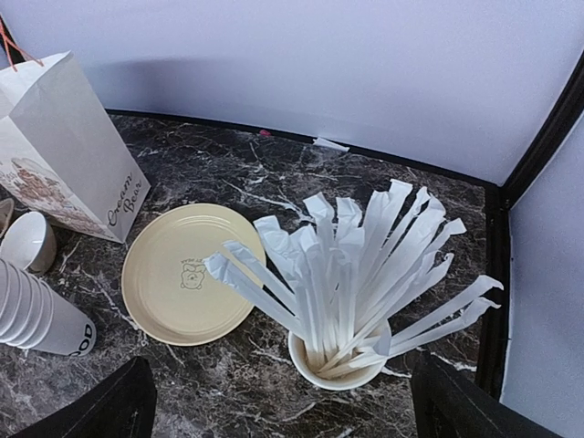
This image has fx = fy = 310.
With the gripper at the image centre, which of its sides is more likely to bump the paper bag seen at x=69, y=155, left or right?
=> Left
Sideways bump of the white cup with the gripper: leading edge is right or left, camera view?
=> Right
